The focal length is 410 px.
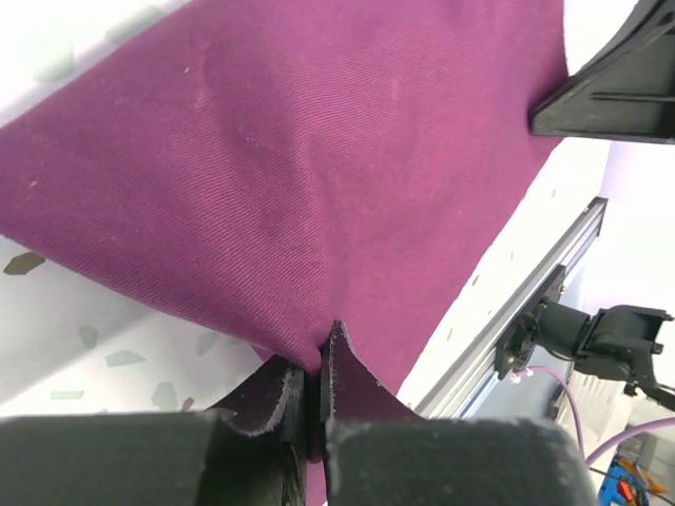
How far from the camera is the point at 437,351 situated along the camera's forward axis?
372mm

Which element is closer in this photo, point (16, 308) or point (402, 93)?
point (16, 308)

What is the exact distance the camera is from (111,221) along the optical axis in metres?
0.102

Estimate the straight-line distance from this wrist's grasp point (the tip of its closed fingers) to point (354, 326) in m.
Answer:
0.040

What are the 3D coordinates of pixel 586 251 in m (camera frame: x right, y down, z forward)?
(0.425, -0.009, 0.714)

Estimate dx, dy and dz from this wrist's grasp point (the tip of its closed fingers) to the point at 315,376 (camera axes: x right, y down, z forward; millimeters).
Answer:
(2, 3, -55)

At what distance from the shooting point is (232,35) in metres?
0.117

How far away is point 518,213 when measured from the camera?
1.371ft

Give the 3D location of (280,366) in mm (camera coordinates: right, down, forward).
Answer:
(-15, 26, 99)

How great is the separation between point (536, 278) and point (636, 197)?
29.2cm

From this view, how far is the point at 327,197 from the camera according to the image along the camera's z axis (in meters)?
0.147

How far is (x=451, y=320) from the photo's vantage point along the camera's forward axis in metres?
0.376

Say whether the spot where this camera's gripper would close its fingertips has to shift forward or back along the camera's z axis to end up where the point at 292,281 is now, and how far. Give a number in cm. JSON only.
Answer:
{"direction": "back", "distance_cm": 2.6}

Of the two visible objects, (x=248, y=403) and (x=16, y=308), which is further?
(x=16, y=308)

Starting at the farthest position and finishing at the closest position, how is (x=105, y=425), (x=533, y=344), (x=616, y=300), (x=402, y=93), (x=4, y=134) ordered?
(x=616, y=300) → (x=533, y=344) → (x=402, y=93) → (x=4, y=134) → (x=105, y=425)

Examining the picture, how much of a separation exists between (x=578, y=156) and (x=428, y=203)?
0.421m

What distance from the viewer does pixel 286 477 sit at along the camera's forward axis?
0.052 meters

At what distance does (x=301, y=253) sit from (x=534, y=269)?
18.77 inches

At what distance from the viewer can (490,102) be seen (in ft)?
0.704

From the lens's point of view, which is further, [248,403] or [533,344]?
[533,344]

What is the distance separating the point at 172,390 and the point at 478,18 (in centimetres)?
21.2

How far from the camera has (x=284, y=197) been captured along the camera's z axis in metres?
0.125

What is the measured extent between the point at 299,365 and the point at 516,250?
401mm

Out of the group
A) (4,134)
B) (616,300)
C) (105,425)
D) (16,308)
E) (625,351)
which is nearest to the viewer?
(105,425)

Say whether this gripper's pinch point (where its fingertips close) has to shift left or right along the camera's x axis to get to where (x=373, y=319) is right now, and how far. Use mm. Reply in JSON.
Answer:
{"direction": "right", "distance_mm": 22}

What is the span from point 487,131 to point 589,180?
18.56 inches

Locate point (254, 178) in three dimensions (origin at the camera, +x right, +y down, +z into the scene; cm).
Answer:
(-2.6, -2.3, 12.0)
